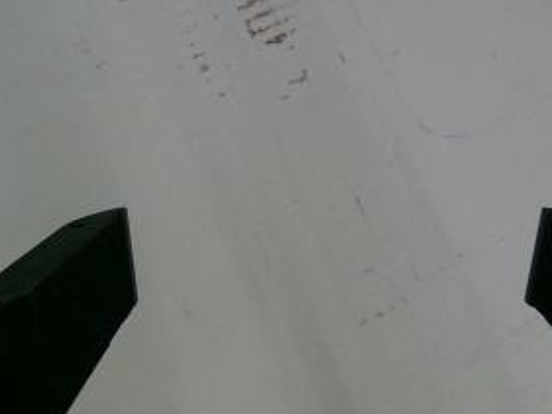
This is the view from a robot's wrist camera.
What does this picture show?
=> A pale, scuffed surface with brownish marks and faint blue lines, seen between two dark gripper fingers.
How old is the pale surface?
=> I can't tell its age from the photo.
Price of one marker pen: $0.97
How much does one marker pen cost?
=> One marker pen costs $0.97.
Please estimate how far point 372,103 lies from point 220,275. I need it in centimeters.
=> 15.2 cm.
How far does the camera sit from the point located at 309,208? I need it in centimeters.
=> 27.0 cm.
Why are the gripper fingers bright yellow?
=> They aren't yellow; they're black.
